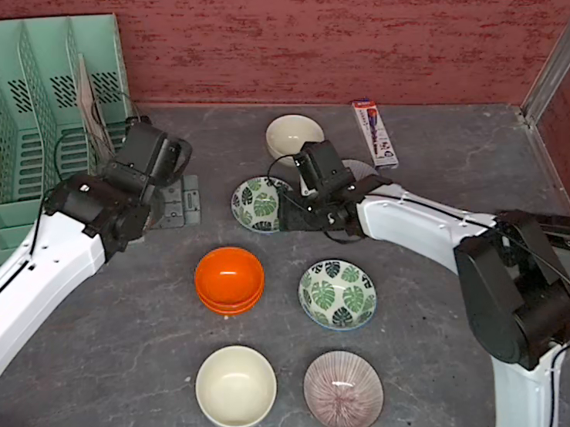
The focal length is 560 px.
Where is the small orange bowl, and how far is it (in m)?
(228, 279), 0.924 m
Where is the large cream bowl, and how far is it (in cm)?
(236, 387), 83.9 cm
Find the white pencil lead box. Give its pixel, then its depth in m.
(372, 122), 1.189 m
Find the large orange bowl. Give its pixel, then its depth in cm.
(223, 291), 90.8 cm
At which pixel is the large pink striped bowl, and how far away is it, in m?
(343, 388), 0.839 m
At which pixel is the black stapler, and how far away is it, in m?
(558, 230), 0.998 m
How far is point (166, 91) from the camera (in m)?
1.25
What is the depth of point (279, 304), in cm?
94.0
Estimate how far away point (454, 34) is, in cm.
112.9
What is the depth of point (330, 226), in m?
0.77
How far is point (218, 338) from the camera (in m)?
0.91
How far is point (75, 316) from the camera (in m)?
0.93
